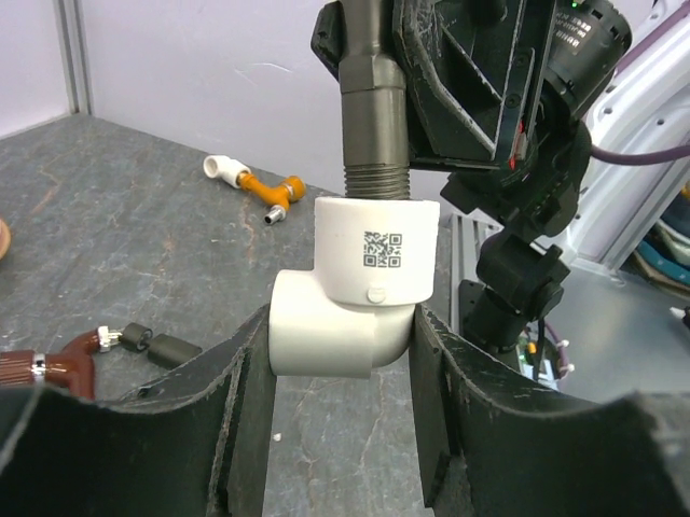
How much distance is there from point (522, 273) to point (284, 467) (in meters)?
0.290

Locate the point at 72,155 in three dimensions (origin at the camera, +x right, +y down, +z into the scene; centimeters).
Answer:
(-42.4, -15.9, 63.7)

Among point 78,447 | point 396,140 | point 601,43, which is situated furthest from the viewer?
point 601,43

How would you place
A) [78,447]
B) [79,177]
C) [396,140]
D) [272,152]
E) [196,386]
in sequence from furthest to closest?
[272,152] → [79,177] → [396,140] → [196,386] → [78,447]

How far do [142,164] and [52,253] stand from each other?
0.243m

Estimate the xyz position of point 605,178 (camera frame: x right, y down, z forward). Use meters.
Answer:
(0.250, -0.080, 0.412)

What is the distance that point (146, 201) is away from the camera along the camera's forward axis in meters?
0.587

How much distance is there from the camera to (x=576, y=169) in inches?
11.28

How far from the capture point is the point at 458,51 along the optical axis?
142 mm

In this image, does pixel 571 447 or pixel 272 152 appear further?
pixel 272 152

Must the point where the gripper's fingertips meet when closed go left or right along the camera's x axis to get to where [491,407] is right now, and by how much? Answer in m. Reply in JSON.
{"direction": "right", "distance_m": 0.024}

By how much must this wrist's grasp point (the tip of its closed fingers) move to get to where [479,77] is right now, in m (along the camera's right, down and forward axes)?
(0.049, -0.086, 0.005)

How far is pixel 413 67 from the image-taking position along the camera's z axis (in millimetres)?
116

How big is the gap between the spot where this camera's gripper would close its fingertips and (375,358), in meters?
0.027

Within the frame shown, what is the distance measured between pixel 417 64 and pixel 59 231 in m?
0.531

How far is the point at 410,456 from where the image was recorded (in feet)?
1.245

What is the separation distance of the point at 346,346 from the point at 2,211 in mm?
573

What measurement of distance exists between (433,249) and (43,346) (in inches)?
15.83

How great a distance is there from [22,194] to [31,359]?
315 millimetres

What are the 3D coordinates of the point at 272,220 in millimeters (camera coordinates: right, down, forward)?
(-113, -56, 604)

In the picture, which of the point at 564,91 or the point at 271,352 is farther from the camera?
the point at 564,91

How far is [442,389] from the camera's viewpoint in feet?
0.313

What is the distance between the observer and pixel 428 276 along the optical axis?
0.123 metres

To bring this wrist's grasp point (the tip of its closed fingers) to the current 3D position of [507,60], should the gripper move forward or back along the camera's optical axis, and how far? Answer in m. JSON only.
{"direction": "forward", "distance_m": 0.019}

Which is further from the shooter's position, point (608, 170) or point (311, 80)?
point (311, 80)

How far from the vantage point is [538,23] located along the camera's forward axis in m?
0.182

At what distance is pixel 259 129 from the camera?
0.754m
